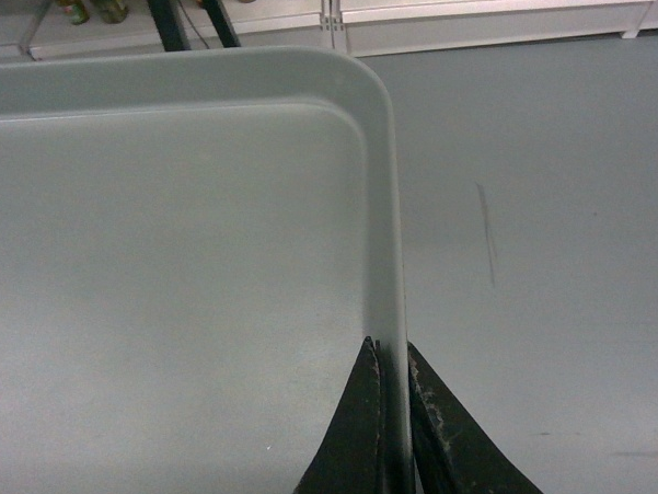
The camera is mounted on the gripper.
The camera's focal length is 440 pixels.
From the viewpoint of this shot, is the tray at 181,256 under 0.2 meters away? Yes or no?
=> Yes
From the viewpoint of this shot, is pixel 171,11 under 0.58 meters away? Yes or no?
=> No
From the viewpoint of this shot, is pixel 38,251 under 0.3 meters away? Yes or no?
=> Yes
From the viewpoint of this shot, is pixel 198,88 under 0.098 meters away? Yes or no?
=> No
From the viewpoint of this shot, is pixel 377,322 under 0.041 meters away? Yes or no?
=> No
